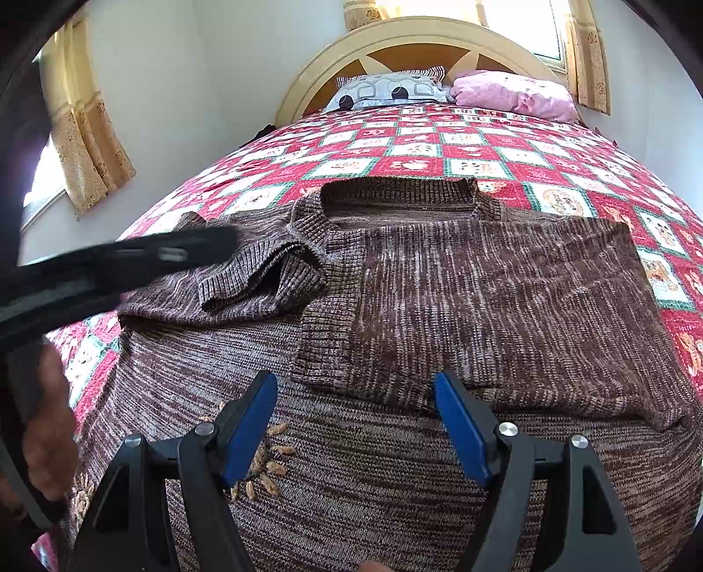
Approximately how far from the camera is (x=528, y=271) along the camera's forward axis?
0.141 m

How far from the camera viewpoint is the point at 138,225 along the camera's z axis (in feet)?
1.534

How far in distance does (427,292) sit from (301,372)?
82mm

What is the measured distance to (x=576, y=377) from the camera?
8.8 centimetres

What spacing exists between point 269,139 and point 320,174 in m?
0.657

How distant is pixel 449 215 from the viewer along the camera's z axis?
0.213m

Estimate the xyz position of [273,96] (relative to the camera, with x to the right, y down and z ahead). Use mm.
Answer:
(-533, -1348, 1331)

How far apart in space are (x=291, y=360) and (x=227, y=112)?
84.48 inches

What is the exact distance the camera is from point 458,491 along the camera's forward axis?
77 millimetres

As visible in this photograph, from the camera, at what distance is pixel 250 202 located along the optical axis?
316 millimetres

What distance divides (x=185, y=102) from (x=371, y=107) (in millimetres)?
1278

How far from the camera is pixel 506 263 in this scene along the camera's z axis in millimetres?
150

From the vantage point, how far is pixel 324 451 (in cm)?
10.0

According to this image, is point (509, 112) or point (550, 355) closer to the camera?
point (550, 355)

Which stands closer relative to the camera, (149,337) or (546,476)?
(546,476)

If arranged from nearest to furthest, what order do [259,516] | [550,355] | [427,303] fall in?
[259,516] < [550,355] < [427,303]

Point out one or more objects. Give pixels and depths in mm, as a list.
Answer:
- bed (483, 145): 372 mm
- brown sweater (440, 308): 137 mm

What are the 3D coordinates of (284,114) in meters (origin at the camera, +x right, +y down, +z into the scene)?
(-0.457, -1.218, 1.407)
